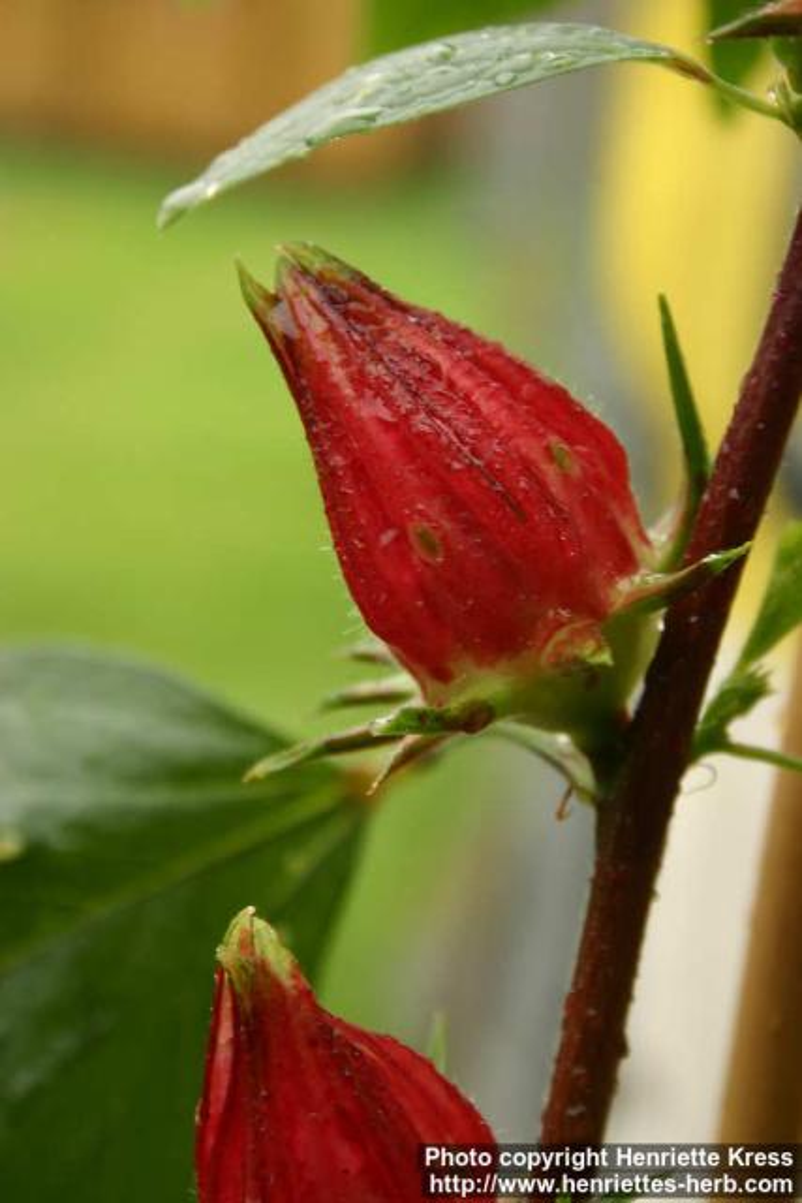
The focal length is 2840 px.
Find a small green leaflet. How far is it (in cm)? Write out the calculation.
Position in the image: (423, 94)
Opposite edges: (164, 203), (694, 61)
Size in pixels = sqrt((694 - 164)^2 + (203 - 61)^2) = 549 px
True size: about 4.3 cm
Depth = focal length * true size / size in pixels = 2840 * 4.3 / 549 = 22.2 cm
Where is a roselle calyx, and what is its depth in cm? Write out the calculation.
Position in the image: (461, 499)
Opposite edges: (292, 247), (611, 713)
Size in pixels = sqrt((611 - 292)^2 + (713 - 247)^2) = 565 px
True size: about 4.3 cm
Depth = focal length * true size / size in pixels = 2840 * 4.3 / 565 = 21.6 cm
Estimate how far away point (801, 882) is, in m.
0.255
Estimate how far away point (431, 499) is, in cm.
21.4
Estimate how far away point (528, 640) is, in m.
0.215
